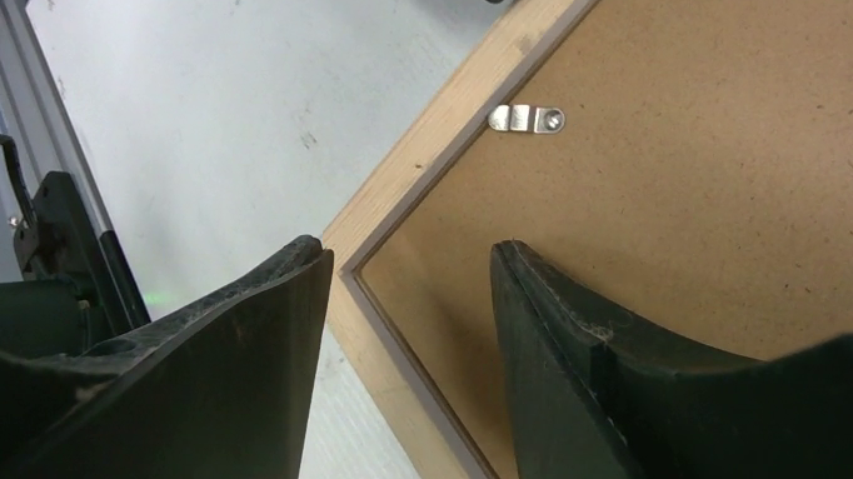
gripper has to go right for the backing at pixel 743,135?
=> yes
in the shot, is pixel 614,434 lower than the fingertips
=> yes
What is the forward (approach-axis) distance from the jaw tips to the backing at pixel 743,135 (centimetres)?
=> 0.8 centimetres
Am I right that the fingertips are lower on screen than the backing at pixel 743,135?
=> yes
